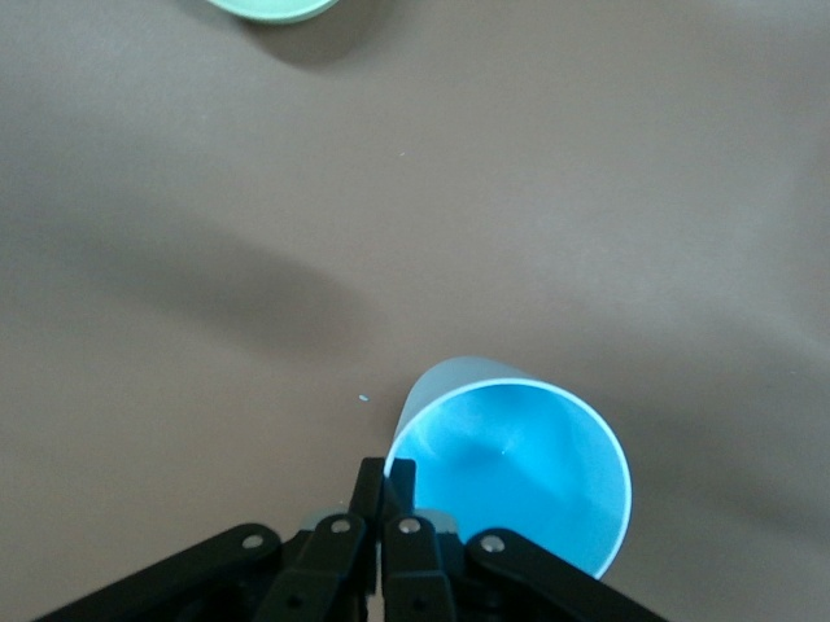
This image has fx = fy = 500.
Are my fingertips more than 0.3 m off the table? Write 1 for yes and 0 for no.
0.
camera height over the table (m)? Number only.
0.39
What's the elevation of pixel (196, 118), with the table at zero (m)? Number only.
0.00
